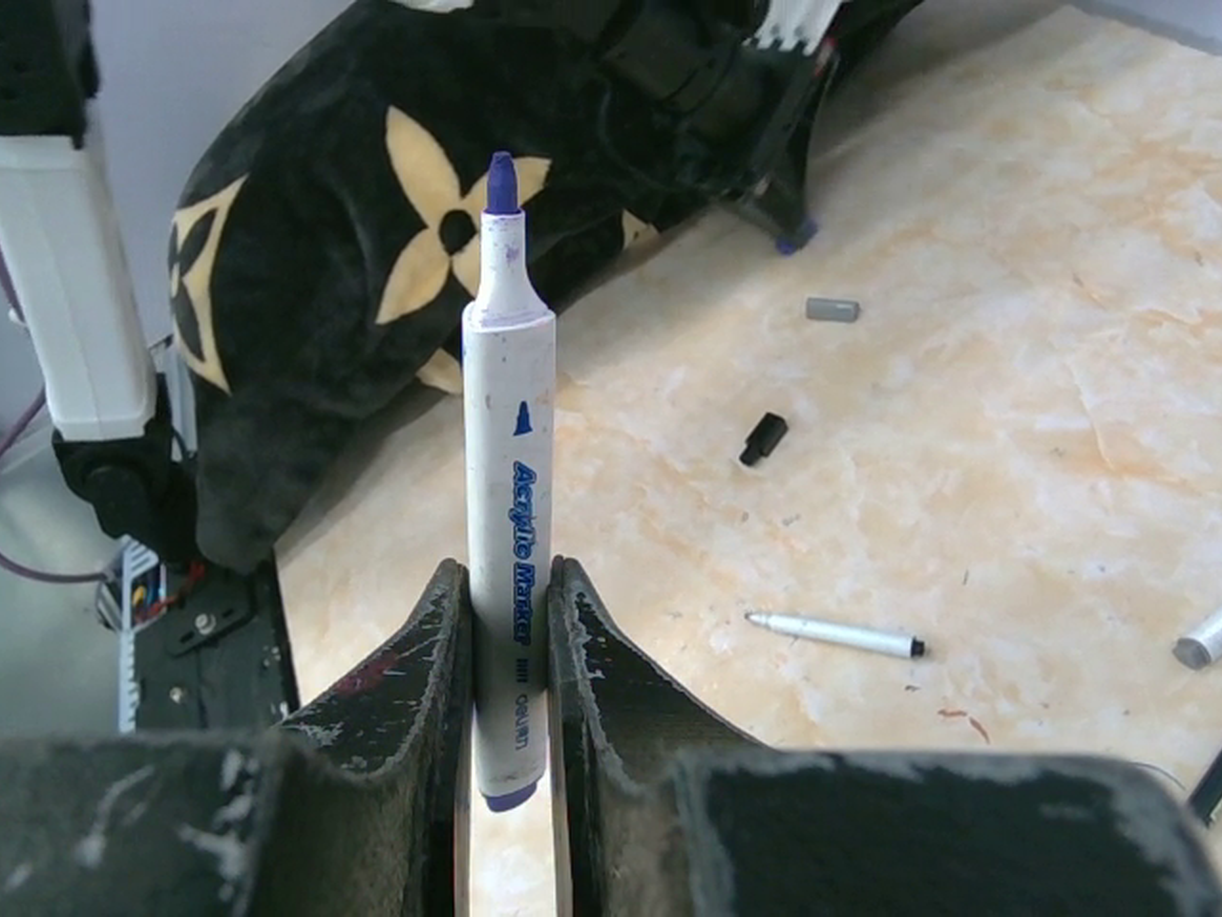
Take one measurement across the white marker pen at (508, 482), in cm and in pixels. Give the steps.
Real size ≈ 1.2 cm
Edges: (466, 482), (550, 482)
Size in pixels = 550 - 466 = 84 px
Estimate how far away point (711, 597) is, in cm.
44.3
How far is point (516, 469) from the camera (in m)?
0.113
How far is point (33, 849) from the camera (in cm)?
3.2
